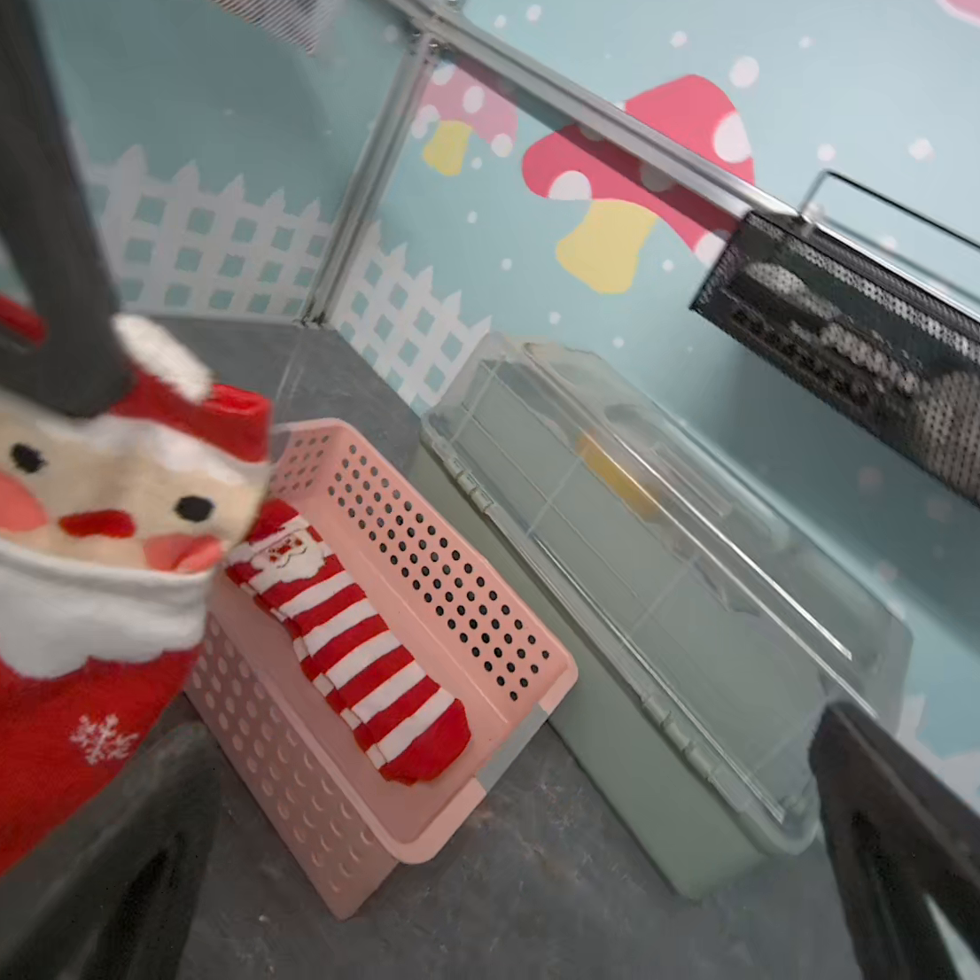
- approach-axis distance from fingertips to the pink perforated basket at (355, 822): 12.3 centimetres
- claw tip to the Santa sock at (403, 716) distance: 36.2 centimetres
- the pink perforated basket at (355, 822) lateral offset from jaws: 7.7 centimetres to the left
- EE-frame vertical error the pink perforated basket at (355, 822): 21.0 centimetres down
